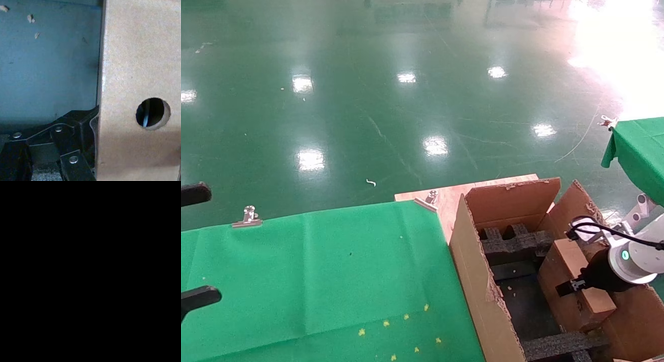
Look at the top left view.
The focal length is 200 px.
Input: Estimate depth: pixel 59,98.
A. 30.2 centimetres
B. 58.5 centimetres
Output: A
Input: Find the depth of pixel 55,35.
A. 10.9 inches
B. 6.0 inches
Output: A
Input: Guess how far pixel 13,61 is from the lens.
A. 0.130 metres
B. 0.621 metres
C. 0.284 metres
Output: C
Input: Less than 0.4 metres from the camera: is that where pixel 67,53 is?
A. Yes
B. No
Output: A
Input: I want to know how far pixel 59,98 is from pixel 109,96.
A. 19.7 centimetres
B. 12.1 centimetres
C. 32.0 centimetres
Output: A
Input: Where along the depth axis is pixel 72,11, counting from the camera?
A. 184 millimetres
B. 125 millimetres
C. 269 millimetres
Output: C
